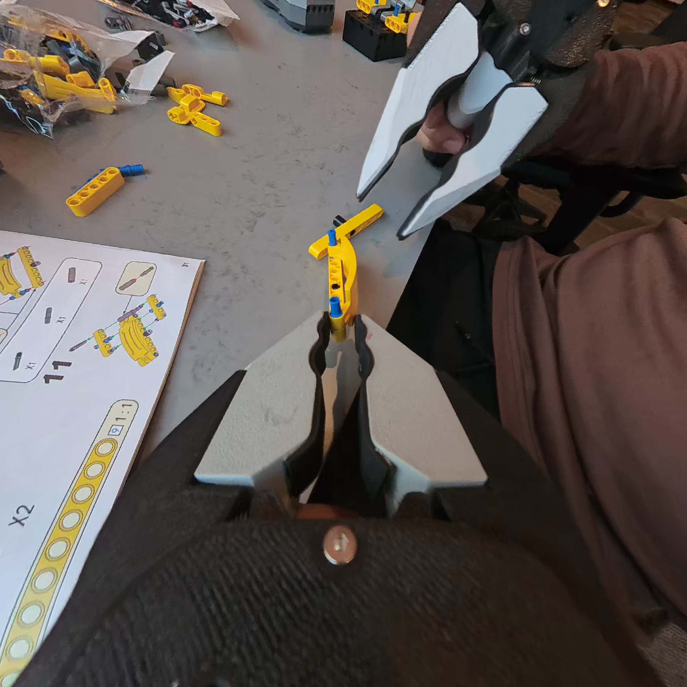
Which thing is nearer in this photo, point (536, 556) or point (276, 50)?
point (536, 556)

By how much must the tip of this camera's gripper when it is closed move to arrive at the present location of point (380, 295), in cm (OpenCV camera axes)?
(2.4, -1.6, 3.3)

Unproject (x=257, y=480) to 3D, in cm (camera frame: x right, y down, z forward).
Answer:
(-1.9, 3.0, 6.4)

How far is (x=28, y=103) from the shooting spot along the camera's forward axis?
0.604ft

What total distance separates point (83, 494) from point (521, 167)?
51.0 centimetres

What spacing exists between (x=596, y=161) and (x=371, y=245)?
299mm

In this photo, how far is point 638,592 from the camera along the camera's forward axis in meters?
0.211

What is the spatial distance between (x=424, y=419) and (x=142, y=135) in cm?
27.6

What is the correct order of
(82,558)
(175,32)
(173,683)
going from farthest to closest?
1. (175,32)
2. (82,558)
3. (173,683)

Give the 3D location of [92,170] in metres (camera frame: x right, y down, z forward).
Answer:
(-0.163, -0.113, 0.188)

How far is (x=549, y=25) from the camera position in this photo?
0.483ft

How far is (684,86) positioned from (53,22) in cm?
48.9

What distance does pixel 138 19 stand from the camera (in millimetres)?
280

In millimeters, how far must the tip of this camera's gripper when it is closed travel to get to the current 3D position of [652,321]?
218

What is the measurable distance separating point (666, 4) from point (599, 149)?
6.533 meters

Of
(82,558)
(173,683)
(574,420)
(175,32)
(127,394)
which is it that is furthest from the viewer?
(175,32)

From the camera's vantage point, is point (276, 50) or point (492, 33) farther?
point (276, 50)

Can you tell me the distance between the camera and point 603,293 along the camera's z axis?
0.230m

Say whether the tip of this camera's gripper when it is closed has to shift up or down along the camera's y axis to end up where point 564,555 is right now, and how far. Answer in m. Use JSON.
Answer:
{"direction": "down", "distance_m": 0.053}

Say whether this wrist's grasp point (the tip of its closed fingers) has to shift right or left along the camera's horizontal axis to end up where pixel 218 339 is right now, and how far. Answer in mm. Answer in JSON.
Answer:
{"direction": "left", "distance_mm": 65}

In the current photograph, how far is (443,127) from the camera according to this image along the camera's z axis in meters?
0.208

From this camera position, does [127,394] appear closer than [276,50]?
Yes

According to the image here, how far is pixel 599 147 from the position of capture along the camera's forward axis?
289 millimetres

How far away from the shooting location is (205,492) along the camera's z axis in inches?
2.43

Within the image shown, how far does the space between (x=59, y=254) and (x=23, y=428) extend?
0.094m

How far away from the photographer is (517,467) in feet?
0.218

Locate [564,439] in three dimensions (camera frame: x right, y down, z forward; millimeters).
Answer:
(167, 72, 217)
